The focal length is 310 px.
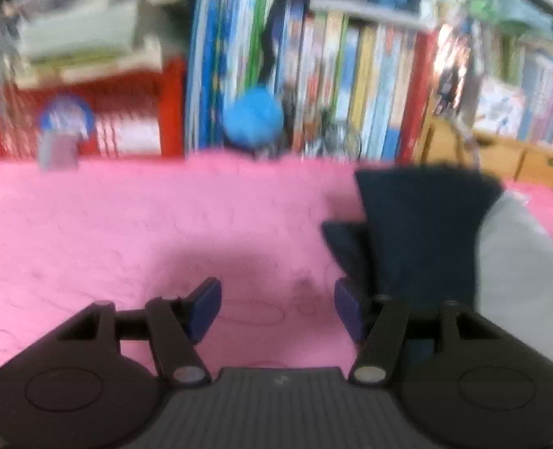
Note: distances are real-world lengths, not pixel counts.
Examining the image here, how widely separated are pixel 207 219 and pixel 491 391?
260 millimetres

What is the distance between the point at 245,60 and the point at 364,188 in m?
0.253

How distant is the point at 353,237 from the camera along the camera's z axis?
243 millimetres

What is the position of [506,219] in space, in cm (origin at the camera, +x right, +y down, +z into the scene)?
(19.9, -0.2, 21.3)

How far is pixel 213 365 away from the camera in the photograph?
0.161m

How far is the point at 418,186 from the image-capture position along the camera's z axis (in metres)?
0.224

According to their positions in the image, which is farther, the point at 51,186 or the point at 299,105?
the point at 299,105

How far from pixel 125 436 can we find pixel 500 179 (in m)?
0.648

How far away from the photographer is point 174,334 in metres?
0.075

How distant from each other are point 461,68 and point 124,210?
0.555 m

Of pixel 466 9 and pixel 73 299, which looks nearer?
pixel 73 299

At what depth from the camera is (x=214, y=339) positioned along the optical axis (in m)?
0.176

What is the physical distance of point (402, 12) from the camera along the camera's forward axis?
36.9 cm

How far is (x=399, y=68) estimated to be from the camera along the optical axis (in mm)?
403

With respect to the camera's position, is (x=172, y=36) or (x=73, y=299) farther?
(x=172, y=36)

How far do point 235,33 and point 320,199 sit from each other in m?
0.237

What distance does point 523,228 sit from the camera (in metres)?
0.207

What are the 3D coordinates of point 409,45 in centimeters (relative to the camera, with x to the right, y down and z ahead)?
(20.2, -26.9, 37.8)

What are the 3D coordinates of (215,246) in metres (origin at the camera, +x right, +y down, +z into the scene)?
(-0.050, 0.019, 0.249)

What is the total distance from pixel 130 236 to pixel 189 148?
0.195m

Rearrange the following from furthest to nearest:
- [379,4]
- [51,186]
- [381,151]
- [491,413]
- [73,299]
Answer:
1. [381,151]
2. [379,4]
3. [51,186]
4. [73,299]
5. [491,413]

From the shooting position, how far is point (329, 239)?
0.258m

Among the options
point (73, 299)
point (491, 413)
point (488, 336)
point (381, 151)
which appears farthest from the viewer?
point (381, 151)
